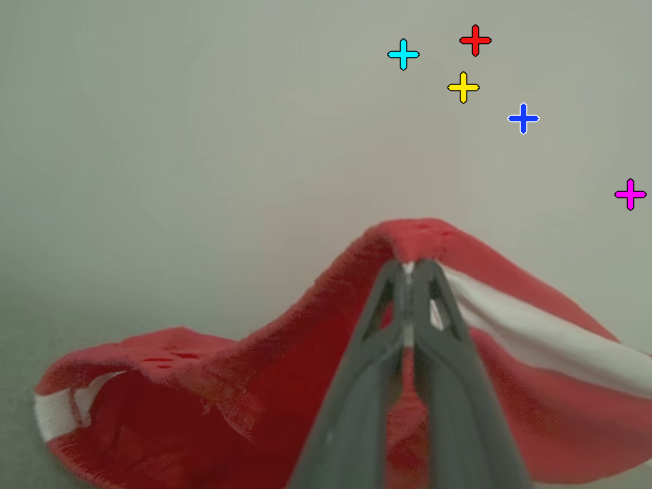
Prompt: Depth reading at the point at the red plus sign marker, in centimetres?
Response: 35.9 cm

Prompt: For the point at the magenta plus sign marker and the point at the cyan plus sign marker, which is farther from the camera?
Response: The point at the magenta plus sign marker

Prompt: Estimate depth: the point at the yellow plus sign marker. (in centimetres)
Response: 37.3 cm

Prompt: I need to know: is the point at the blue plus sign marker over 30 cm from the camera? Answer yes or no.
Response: Yes

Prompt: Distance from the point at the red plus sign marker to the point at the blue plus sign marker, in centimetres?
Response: 8.7 cm

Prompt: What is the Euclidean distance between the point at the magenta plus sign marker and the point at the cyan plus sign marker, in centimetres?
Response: 31.1 cm

